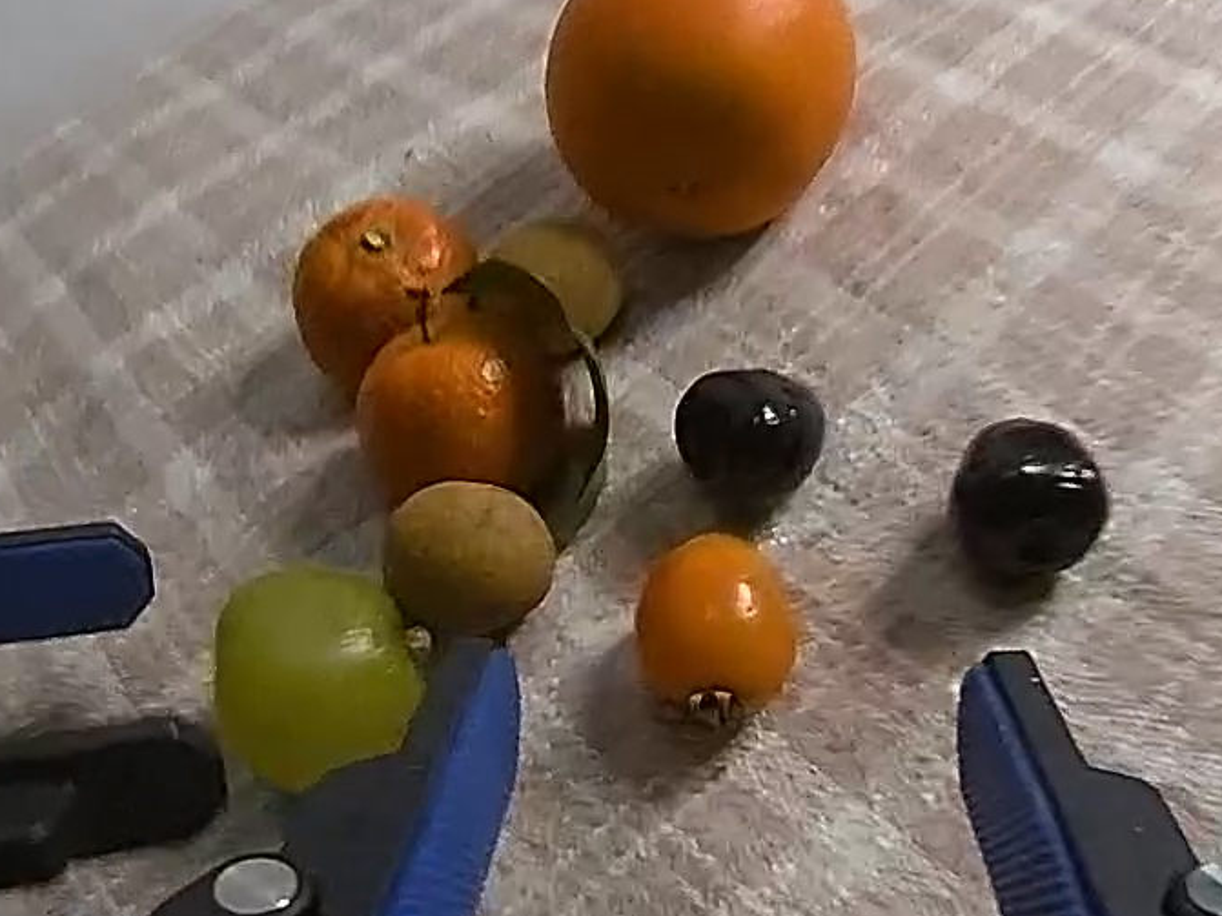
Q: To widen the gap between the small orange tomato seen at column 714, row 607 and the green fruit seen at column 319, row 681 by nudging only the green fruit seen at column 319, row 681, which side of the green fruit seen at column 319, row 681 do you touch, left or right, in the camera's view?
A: right
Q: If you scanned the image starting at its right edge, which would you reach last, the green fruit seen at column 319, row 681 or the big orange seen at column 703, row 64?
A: the green fruit
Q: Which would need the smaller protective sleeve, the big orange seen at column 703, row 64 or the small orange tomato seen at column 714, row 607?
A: the small orange tomato
